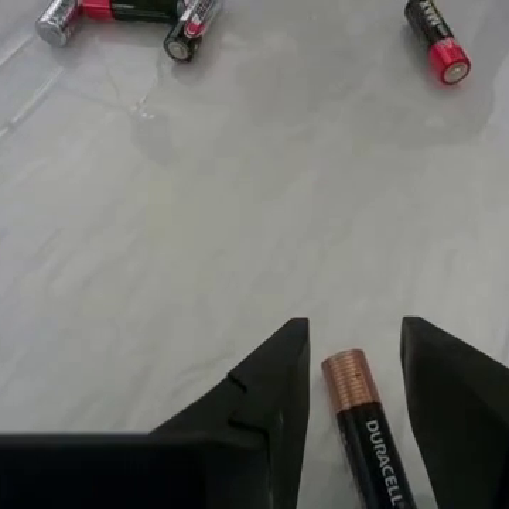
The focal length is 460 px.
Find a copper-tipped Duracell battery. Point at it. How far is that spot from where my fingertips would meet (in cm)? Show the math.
Where the fingertips would meet: pixel (352, 339), depth ≈ 11.0 cm
Copper-tipped Duracell battery: pixel (352, 412), depth ≈ 13.0 cm
Ahead = object depth - fingertip depth = 13.0 - 11.0 = 2.0 cm
Right of the fingertips ≈ 0.2 cm
Down from the fingertips ≈ 2.4 cm
Straight-line distance = √(ahead² + right² + down²) = √(2.0² + 0.2² + 2.4²) = 3.1 cm
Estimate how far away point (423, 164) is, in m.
0.185
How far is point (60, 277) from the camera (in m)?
0.164
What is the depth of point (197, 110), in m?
0.202
